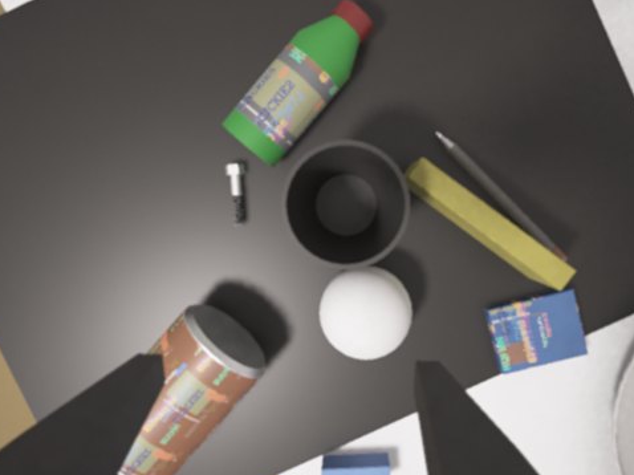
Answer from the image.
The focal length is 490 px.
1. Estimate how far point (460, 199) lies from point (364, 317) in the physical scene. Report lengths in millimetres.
101
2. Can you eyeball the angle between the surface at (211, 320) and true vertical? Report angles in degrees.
0
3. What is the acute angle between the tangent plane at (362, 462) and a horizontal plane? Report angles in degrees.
88
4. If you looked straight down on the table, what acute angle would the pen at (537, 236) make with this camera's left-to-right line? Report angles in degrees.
45
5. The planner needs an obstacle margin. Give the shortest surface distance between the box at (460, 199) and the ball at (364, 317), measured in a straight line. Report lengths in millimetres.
60
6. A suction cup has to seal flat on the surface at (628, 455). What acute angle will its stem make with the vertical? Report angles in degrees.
28
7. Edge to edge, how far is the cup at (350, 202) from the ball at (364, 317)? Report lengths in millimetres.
15
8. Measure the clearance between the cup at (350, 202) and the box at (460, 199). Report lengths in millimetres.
12
